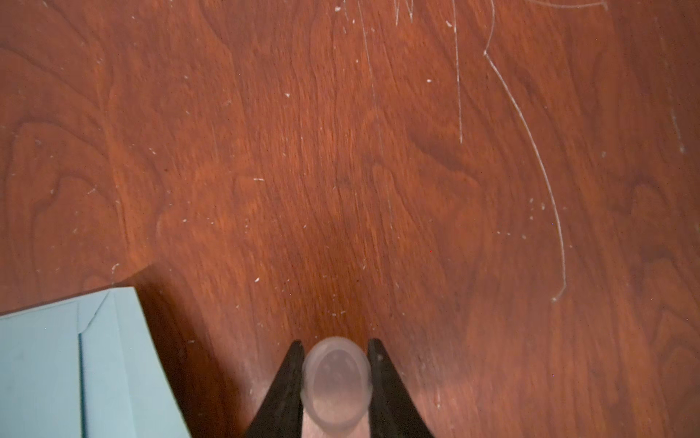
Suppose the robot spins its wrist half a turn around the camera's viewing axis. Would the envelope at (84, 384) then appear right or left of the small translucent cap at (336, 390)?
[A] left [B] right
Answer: B
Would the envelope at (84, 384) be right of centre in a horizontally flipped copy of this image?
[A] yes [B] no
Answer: A
